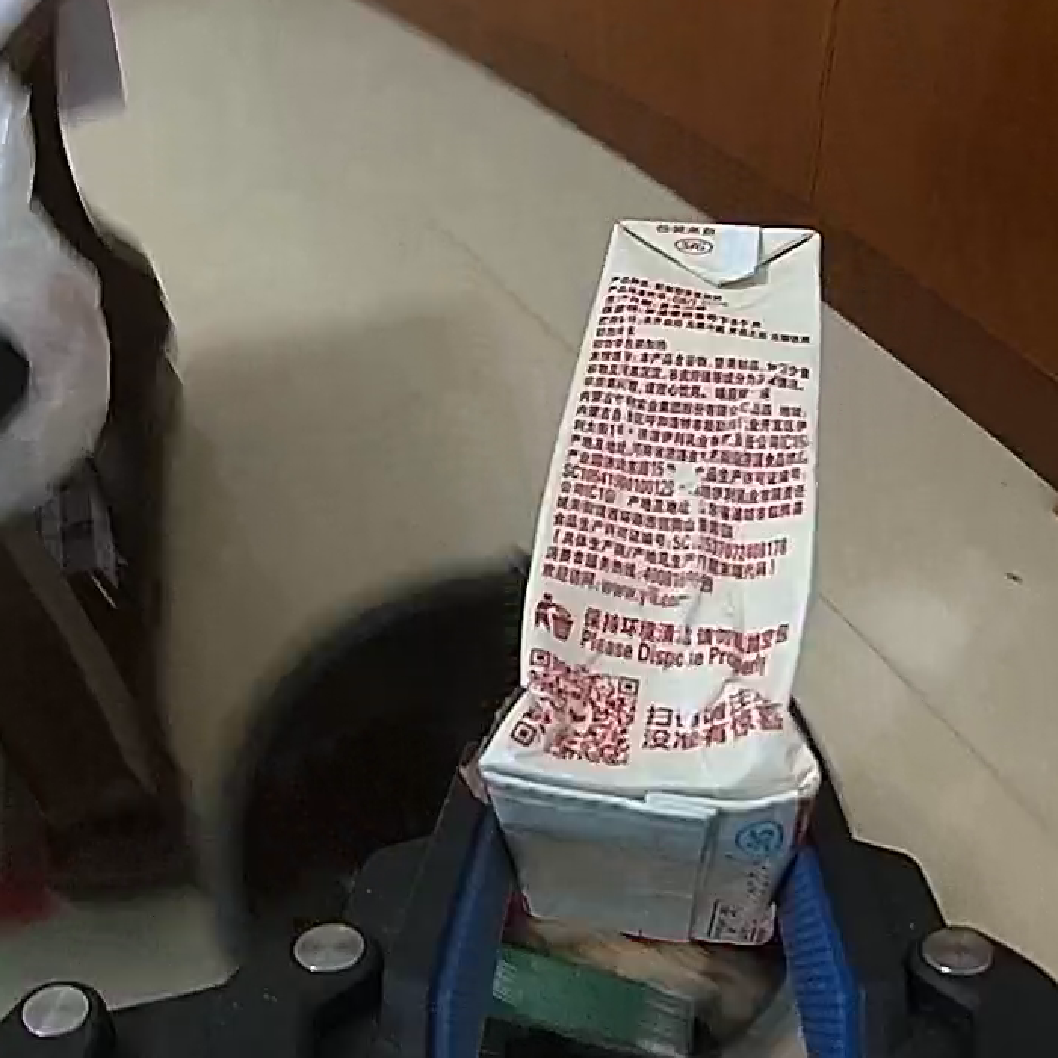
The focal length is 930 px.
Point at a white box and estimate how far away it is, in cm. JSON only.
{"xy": [646, 770], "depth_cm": 9.8}
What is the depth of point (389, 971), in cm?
7.7
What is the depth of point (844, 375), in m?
0.888
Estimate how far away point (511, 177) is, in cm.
111.6
